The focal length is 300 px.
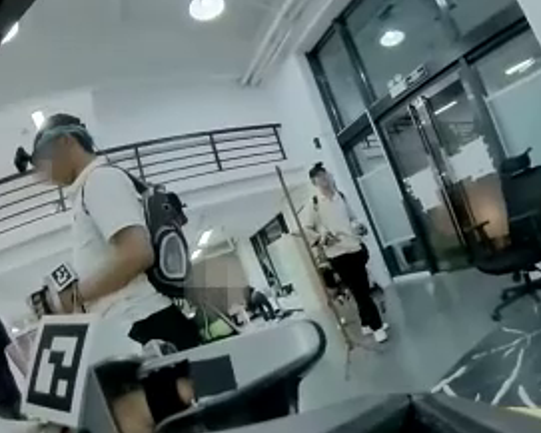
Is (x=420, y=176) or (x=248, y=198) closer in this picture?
(x=420, y=176)

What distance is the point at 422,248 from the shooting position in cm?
383.5

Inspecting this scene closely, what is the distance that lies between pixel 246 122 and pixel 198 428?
5.799 m

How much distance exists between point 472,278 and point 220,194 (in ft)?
12.937

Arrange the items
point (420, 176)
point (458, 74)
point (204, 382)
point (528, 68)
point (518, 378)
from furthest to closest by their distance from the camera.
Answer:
1. point (420, 176)
2. point (458, 74)
3. point (528, 68)
4. point (518, 378)
5. point (204, 382)

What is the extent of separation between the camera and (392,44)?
3.822m

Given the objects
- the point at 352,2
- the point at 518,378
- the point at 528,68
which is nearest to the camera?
the point at 518,378

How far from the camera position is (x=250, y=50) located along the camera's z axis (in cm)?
570.5

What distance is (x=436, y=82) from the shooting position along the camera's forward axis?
332.0 centimetres

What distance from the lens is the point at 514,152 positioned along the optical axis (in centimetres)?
257.2

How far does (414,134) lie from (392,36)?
150.2 cm

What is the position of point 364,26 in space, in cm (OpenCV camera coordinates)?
(121.0, -299.3, 422.6)

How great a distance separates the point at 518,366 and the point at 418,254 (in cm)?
409.2

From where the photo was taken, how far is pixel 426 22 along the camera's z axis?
10.622 feet

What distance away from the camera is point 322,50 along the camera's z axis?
5072mm

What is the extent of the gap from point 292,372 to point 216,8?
549.3cm

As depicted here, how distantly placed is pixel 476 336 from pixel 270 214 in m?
3.994

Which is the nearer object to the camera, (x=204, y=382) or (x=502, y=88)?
(x=204, y=382)

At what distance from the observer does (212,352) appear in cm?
17.3

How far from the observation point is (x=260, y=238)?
5157 millimetres

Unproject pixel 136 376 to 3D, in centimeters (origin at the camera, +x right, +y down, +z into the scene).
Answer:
(-8.3, 8.7, 17.1)

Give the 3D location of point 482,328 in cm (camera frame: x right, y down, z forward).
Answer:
(148.8, 83.7, 172.3)
